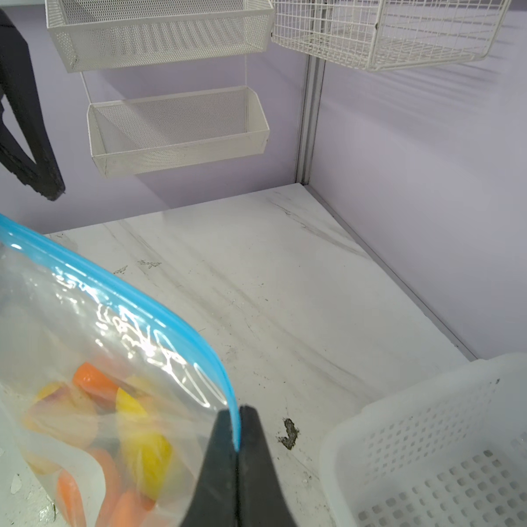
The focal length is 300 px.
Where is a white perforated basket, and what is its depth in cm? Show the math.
Location: (105, 34)
Opposite edges: (52, 36), (269, 36)
Size in pixels = 269 − 52 = 217 px
Real size ≈ 32.0 cm
Depth = focal length × real size ÷ size in pixels = 300 × 32.0 ÷ 217 = 44.2 cm
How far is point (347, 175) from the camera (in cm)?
64.9
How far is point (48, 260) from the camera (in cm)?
11.9
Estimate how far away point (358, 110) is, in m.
0.578
